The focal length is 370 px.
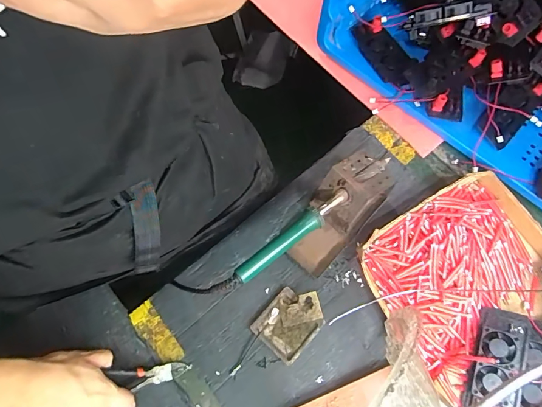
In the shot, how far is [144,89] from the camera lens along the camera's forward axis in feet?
0.946

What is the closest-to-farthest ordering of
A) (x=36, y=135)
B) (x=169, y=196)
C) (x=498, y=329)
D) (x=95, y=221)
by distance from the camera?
(x=36, y=135) < (x=95, y=221) < (x=169, y=196) < (x=498, y=329)

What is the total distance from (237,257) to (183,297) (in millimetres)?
89

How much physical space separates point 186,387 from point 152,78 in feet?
1.248

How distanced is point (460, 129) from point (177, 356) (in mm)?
519

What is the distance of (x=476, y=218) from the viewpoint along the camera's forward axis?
1.638ft

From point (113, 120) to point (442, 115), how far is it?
0.463m

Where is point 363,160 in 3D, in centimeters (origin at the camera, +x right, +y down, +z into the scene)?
(12.9, -6.0, 50.9)

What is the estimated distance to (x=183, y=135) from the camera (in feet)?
1.145

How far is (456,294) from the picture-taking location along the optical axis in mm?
476

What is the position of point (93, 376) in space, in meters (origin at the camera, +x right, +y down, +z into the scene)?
(-0.192, 0.189, 0.428)

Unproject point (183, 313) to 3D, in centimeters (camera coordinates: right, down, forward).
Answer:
(-11.5, 14.5, 50.9)

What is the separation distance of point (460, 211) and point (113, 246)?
434 millimetres

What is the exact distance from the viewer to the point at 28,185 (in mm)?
288

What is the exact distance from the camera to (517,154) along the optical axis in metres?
0.551

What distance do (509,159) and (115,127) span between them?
54.6 centimetres

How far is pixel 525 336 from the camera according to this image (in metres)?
0.436

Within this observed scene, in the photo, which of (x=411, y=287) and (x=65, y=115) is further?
(x=411, y=287)

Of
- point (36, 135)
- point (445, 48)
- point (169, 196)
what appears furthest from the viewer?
point (445, 48)

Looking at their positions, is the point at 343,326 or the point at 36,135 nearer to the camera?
the point at 36,135

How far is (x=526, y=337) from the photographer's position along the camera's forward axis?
1.429ft

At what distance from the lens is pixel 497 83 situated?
52.9cm

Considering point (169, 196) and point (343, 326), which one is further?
point (343, 326)
